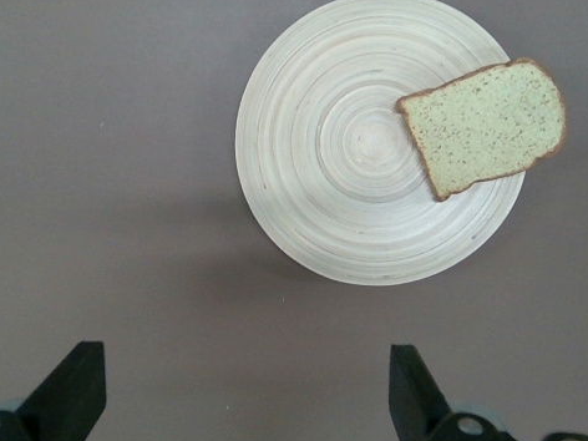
Question: right or left: to end up in the horizontal centre of the frame, which way does the bread slice move?
Answer: left

Question: Using the plate at (330,171) as the anchor, say whether the bread slice is right or left of it in the image.
Answer: right

Question: Say the robot moves its gripper 200 mm forward in the direction it's pointing. Would the fingertips end up past where they'd be level with the bread slice? True or false?
Answer: false

